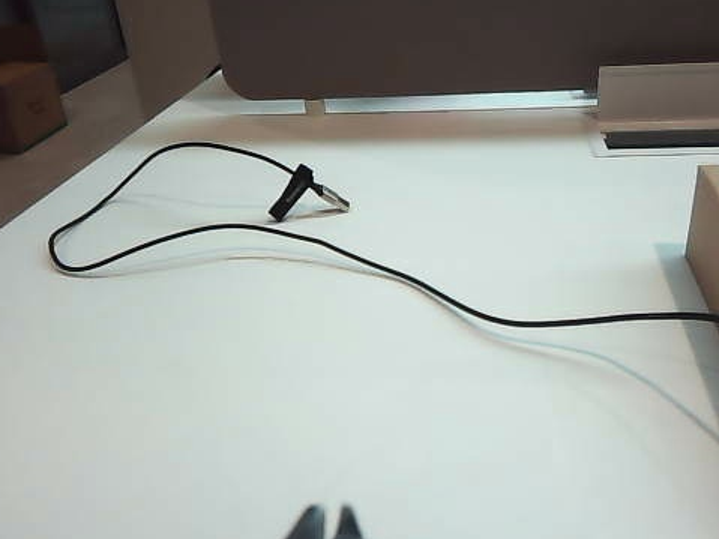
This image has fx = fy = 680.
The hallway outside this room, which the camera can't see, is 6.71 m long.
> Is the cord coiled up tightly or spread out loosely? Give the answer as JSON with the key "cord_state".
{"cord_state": "spread out loosely"}
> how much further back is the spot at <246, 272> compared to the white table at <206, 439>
145 millimetres
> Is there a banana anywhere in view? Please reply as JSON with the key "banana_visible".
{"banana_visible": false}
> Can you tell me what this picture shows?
A thin black cable with a metal connector at its end lies in a loose curve across a white table, with a dark panel along the back and part of a tan box-like object at the right edge.
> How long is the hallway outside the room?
The hallway is 6.71 m long.
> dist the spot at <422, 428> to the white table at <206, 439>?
108 millimetres
